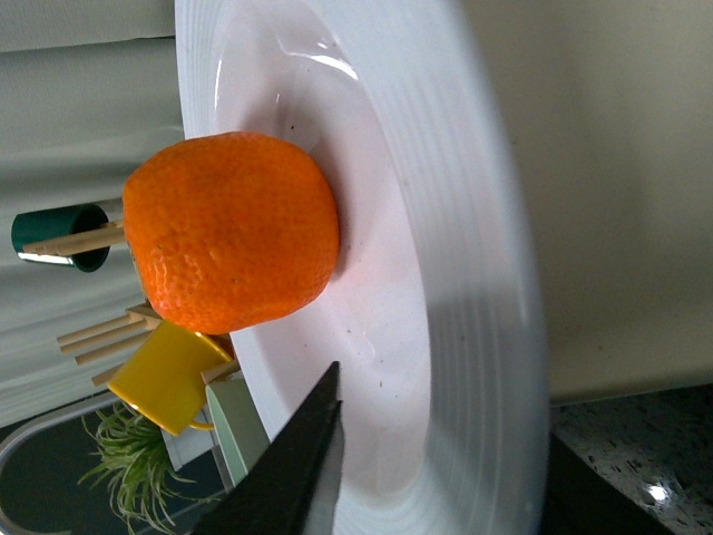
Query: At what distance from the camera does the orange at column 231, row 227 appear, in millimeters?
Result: 132 millimeters
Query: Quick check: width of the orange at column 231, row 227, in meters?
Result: 0.067 meters
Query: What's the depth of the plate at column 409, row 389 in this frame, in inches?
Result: 5.9 inches
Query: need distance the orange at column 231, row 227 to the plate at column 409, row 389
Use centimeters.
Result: 7.9 centimeters
